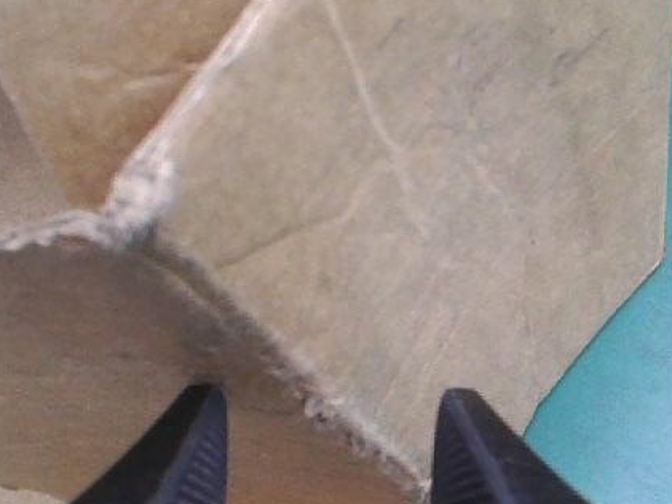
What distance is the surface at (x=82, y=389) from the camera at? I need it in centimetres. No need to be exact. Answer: 13 cm or so.
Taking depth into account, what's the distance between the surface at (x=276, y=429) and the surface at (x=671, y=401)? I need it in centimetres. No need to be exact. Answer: ~13 cm
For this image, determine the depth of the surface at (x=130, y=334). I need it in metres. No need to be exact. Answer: I'd say 0.11 m.
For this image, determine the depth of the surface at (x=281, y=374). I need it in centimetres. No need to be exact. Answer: It's about 12 cm away.
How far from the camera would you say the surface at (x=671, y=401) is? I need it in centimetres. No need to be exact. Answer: The surface at (x=671, y=401) sits about 22 cm away.
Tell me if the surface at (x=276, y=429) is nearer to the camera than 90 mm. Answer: Nope.
